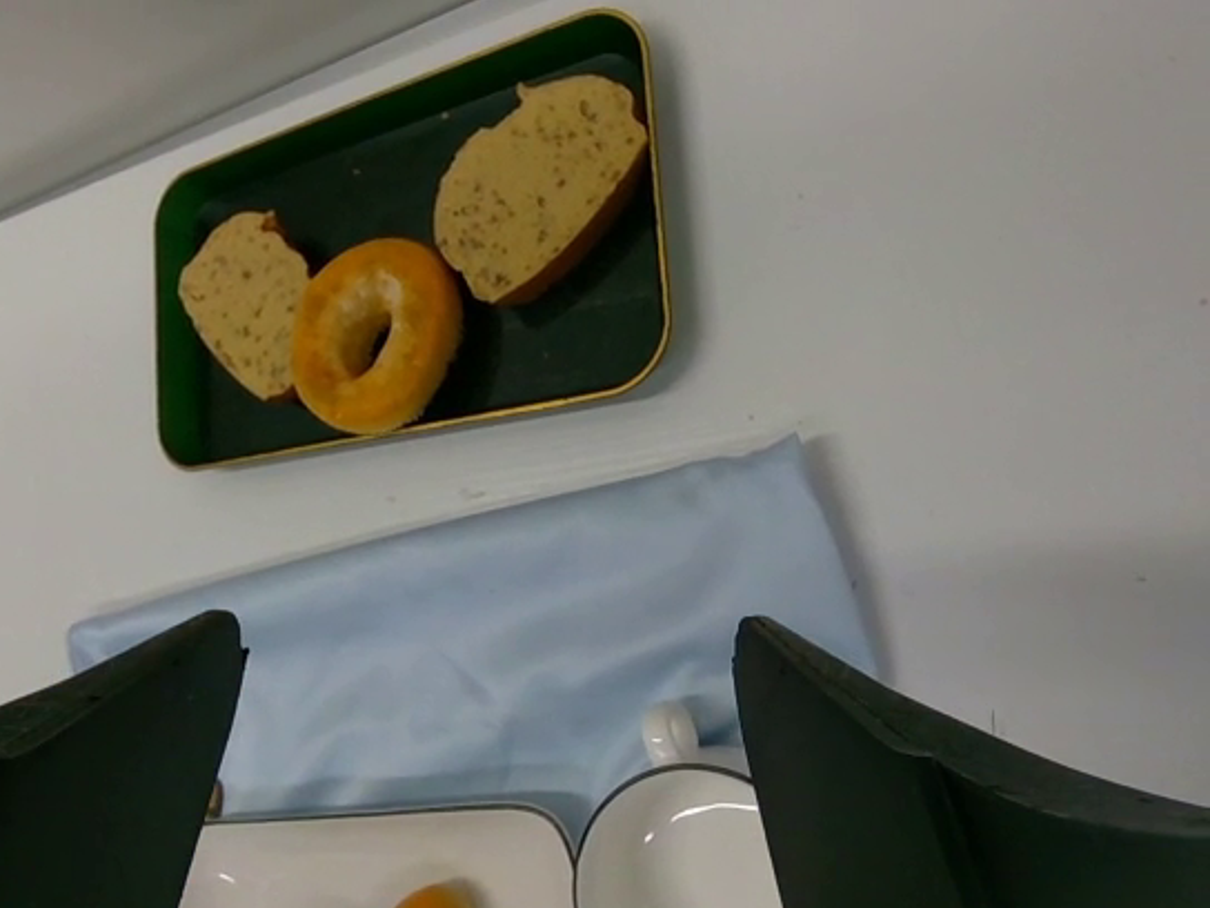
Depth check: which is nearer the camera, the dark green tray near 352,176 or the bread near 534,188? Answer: The bread
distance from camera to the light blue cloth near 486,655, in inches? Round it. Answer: About 16 in
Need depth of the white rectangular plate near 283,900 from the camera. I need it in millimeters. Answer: About 456 mm
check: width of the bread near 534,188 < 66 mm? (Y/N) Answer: N
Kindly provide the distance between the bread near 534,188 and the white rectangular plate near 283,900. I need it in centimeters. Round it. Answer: About 38 cm
